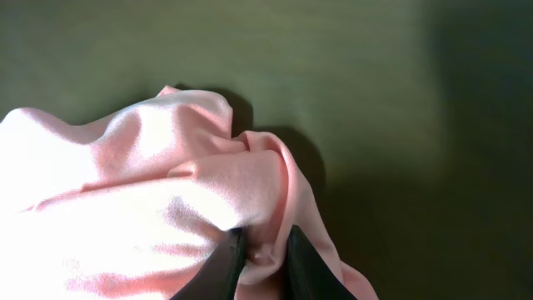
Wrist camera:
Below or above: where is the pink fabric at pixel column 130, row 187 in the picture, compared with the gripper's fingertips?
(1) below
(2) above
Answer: (2) above
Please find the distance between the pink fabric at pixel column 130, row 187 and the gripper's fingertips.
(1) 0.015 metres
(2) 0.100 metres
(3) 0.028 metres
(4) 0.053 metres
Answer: (4) 0.053 metres
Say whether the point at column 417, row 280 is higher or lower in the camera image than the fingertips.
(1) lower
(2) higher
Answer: (1) lower
